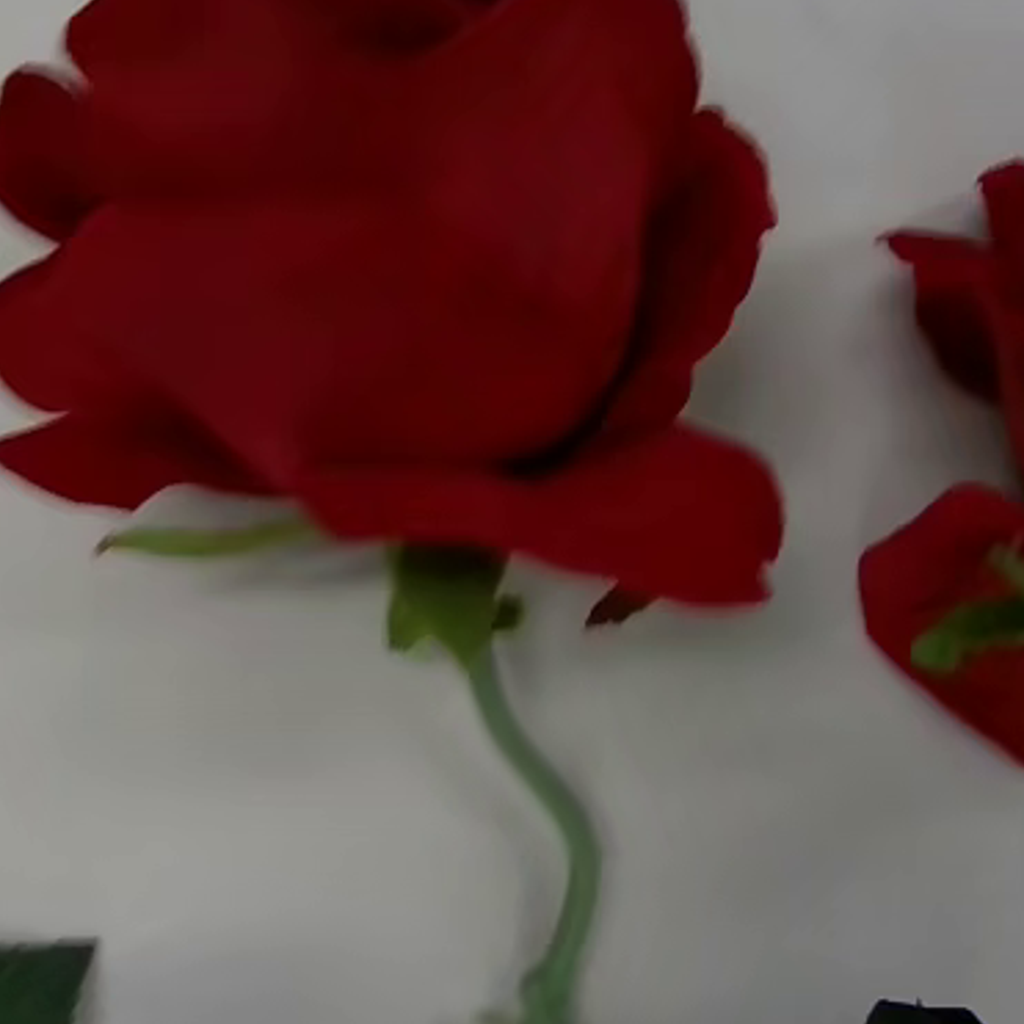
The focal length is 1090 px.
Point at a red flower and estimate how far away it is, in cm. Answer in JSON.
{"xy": [420, 216], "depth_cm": 9.2}
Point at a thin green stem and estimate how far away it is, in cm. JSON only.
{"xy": [545, 1014], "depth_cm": 16.1}
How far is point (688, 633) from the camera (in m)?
0.159
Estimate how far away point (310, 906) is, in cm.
16.1
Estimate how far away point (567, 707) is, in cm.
16.0
